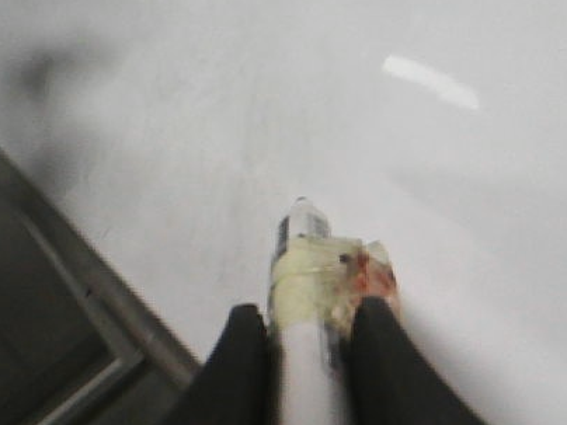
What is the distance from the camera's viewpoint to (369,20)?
26.0 cm

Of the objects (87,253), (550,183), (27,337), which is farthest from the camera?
(27,337)

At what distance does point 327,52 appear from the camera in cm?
27.4

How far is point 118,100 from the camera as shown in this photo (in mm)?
392

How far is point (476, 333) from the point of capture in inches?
8.96

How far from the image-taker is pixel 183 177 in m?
0.343

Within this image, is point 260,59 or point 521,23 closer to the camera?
point 521,23

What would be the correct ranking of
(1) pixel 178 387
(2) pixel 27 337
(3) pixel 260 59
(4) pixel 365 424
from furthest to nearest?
1. (2) pixel 27 337
2. (1) pixel 178 387
3. (3) pixel 260 59
4. (4) pixel 365 424

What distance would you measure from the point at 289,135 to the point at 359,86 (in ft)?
0.137

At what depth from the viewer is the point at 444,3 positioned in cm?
23.6

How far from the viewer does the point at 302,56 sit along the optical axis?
284mm

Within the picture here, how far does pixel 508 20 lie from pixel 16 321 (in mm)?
1215

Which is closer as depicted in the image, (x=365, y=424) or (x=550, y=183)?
(x=365, y=424)

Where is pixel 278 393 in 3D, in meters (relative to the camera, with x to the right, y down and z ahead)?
(-0.001, 0.024, 0.093)

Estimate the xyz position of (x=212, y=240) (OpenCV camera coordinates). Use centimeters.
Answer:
(-3.3, 1.3, 32.6)

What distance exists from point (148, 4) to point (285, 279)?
0.298 meters

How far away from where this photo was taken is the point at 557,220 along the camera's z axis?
0.207m

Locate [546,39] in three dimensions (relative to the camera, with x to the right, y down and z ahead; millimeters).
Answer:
(82, -53, 208)

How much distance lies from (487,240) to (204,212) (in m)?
0.150

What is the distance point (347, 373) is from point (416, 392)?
0.015 metres

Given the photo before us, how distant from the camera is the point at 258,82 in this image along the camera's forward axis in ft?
0.995

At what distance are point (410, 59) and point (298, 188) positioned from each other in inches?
2.87

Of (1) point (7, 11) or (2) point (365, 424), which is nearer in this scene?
(2) point (365, 424)
